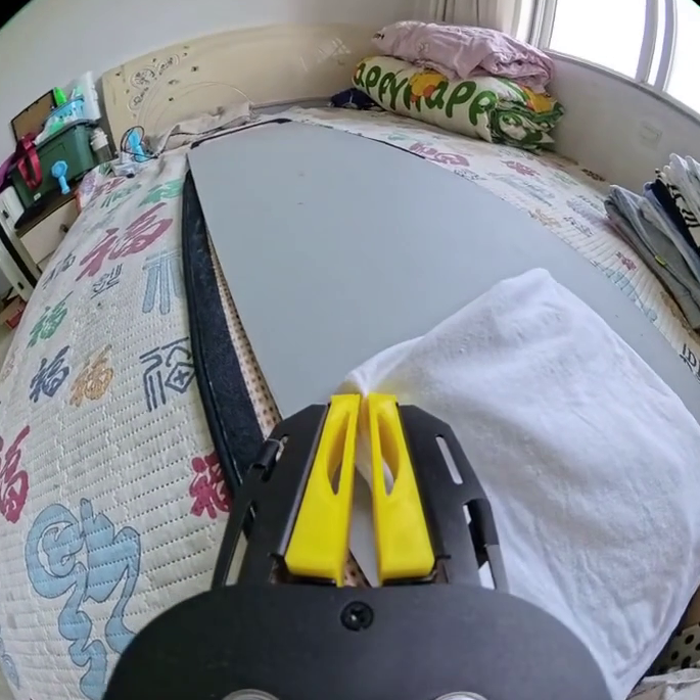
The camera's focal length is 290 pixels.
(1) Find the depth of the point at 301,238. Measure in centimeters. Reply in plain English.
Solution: The point at 301,238 sits 44 centimeters from the camera.
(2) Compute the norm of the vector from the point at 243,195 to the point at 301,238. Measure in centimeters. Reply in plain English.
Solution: The segment joining the point at 243,195 and the point at 301,238 has a length of 28 centimeters.
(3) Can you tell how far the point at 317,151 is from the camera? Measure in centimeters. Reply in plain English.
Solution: The distance between the camera and the point at 317,151 comes out to 80 centimeters.
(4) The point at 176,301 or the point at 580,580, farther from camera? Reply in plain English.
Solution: Between the point at 176,301 and the point at 580,580, the more distant from the lens is the point at 176,301.
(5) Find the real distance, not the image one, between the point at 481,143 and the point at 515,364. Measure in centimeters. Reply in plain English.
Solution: Going straight from the point at 481,143 to the point at 515,364 covers 152 centimeters.
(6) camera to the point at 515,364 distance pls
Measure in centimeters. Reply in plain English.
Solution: In camera coordinates, the point at 515,364 has a depth of 27 centimeters.
